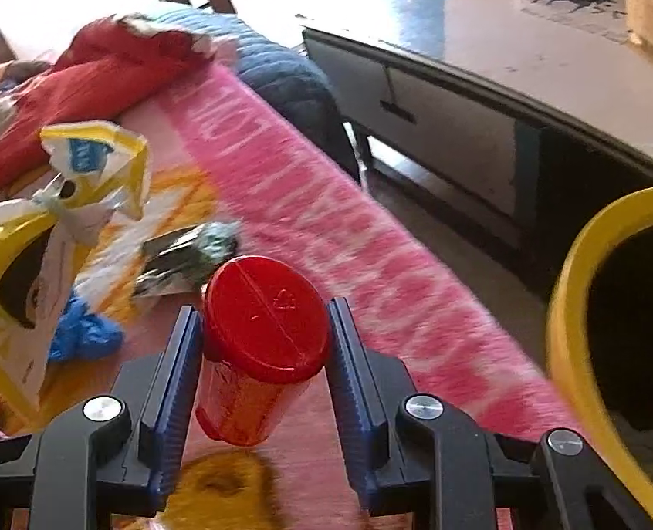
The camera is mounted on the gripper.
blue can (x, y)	not in this picture
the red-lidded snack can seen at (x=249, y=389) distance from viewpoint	10.5cm
